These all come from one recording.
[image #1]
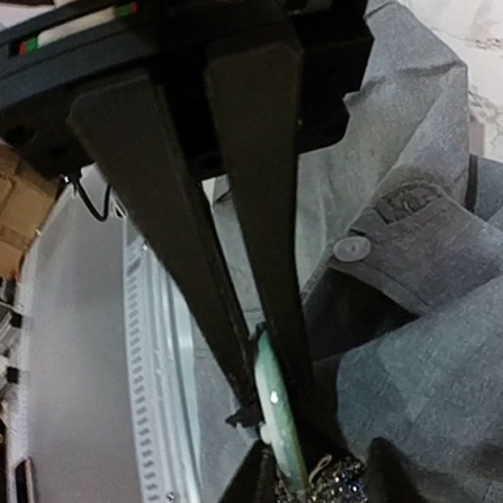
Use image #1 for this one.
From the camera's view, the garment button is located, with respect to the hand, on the right.
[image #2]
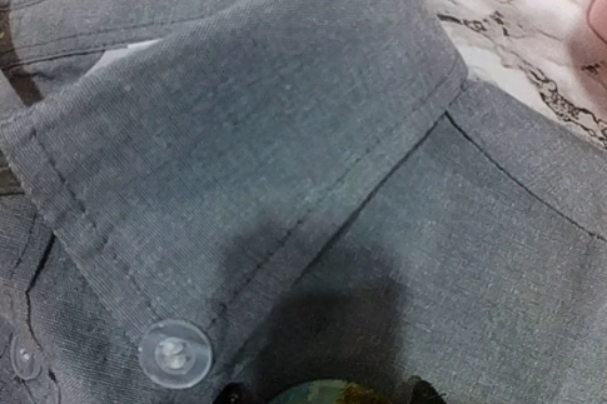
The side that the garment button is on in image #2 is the left.
